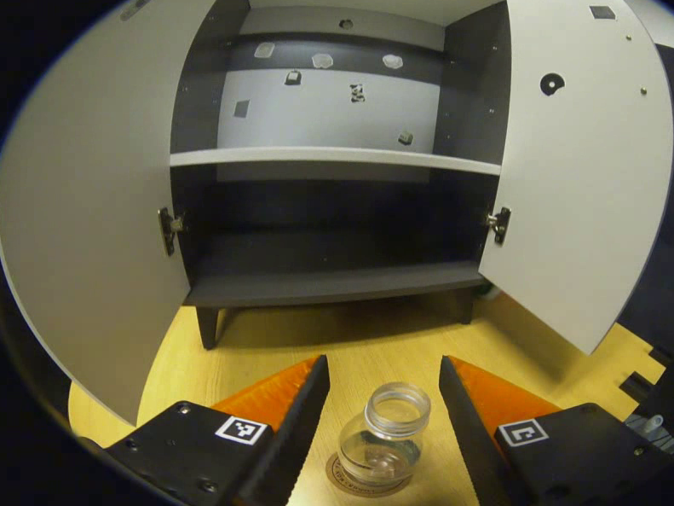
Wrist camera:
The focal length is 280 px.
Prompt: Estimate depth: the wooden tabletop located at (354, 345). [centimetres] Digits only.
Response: 41.1

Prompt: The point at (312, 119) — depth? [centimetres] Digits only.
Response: 50.3

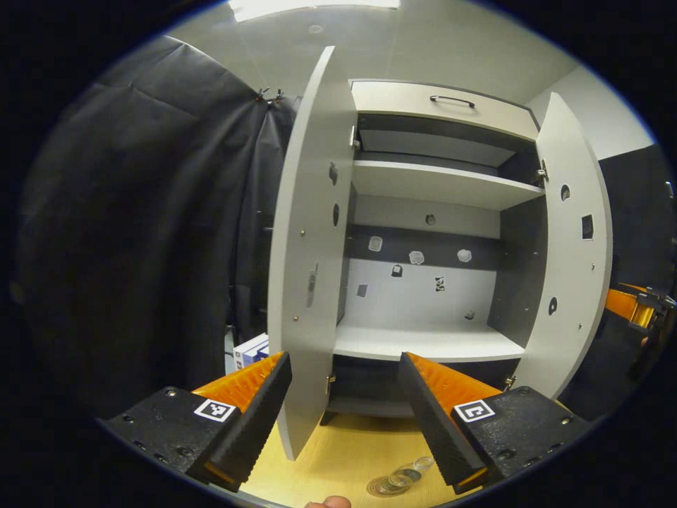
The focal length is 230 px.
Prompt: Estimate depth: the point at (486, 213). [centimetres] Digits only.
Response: 60.3

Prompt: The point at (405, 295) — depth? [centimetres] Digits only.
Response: 66.0

